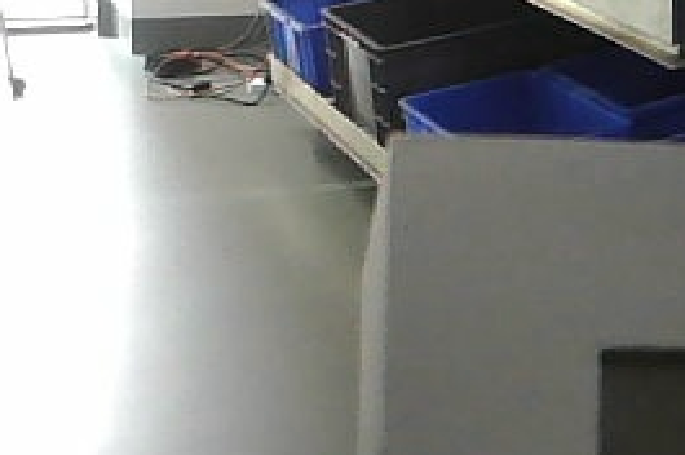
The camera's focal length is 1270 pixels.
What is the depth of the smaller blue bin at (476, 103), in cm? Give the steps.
True size ≈ 39.8 cm
Opposite edges: (401, 103), (598, 103)
Apparent size = 598 − 401 = 197 px
Depth = focal length × true size ÷ apparent size = 1270 × 39.8 ÷ 197 = 256.6 cm
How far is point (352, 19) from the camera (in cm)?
284.3
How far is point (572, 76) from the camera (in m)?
2.67
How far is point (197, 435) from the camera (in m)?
2.09
